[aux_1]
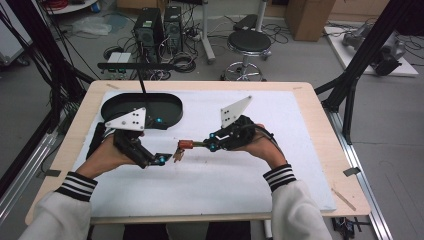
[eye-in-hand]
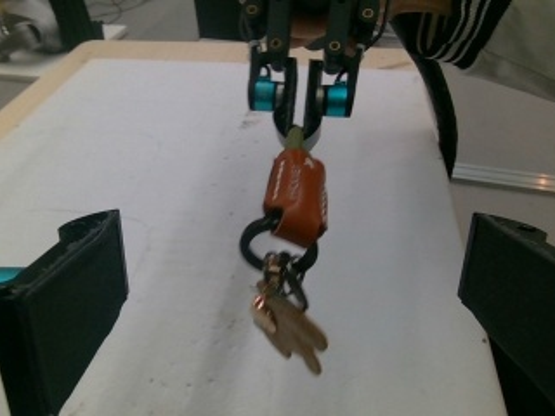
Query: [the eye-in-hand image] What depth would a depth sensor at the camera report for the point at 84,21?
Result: 124.3 centimetres
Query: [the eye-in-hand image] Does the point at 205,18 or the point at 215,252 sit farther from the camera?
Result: the point at 205,18
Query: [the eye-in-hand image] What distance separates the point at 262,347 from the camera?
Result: 26.0 centimetres
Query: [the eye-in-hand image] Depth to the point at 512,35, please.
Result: 30.1 centimetres
